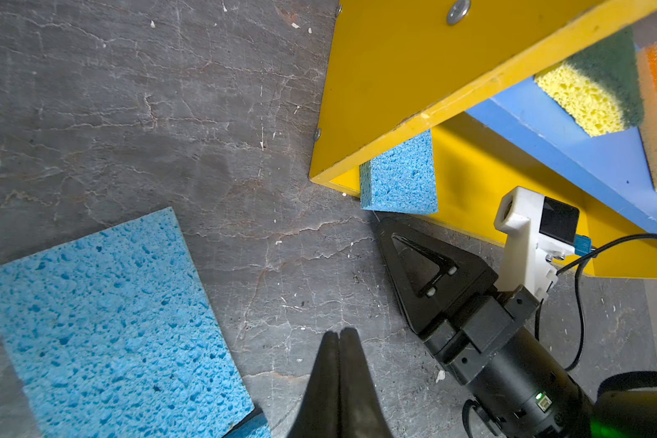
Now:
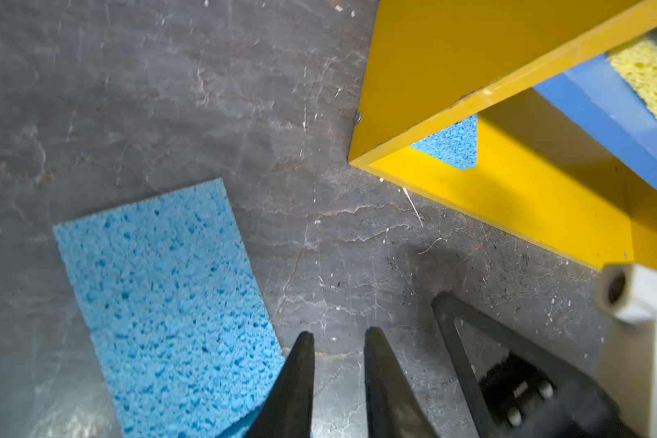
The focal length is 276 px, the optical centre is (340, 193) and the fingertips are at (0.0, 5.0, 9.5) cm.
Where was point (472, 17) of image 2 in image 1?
[411, 41]
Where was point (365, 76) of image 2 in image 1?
[324, 92]
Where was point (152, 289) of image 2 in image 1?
[95, 330]
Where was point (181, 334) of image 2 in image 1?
[129, 375]
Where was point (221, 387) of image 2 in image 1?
[176, 426]
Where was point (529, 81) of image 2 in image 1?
[460, 107]
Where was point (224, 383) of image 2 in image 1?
[179, 422]
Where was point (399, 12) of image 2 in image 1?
[353, 30]
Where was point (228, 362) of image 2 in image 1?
[183, 398]
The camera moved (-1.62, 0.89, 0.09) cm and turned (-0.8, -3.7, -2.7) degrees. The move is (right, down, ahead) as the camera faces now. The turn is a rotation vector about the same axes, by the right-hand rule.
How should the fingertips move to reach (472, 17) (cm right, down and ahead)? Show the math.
Match in image 1: (411, 41)
Lens distortion: small
Without the rotation = (411, 41) rotated by (0.8, 3.7, 2.7) degrees = (438, 37)
Parallax in x = 438 − 472 = -34 px
Pixels from centre = 438 − 340 = 98 px
Depth = (focal length × move right − pixels from centre × move ahead) / parallax = (276 × (-1.62) − 98 × 0.09) / (-34) = (-447.12 − 8.82) / (-34) = -455.94 / (-34) = 13.4 cm
Right of the camera ≈ 6.4 cm
Down from the camera ≈ -8.0 cm
Offset = (right, down, depth) − fingertips = (6.4, -8.0, 13.4) − (0.0, 5.0, 9.5) = (6.4, -13.0, 3.9) cm
Between the fingers? no
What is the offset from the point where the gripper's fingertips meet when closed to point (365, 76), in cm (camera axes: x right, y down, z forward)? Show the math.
Match in image 1: (324, 92)
Lens distortion: small
Without the rotation = (324, 92) rotated by (0.8, 3.7, 2.7) degrees = (347, 87)
Parallax in x = 347 − 365 = -18 px
Pixels from centre = 347 − 340 = 7 px
Depth = (focal length × move right − pixels from centre × move ahead) / parallax = (276 × (-1.62) − 7 × 0.09) / (-18) = (-447.12 − 0.63) / (-18) = -447.75 / (-18) = 24.9 cm
Right of the camera ≈ 2.3 cm
Down from the camera ≈ -9.8 cm
Offset = (right, down, depth) − fingertips = (2.3, -9.8, 24.9) − (0.0, 5.0, 9.5) = (2.3, -14.8, 15.4) cm
Between the fingers? no
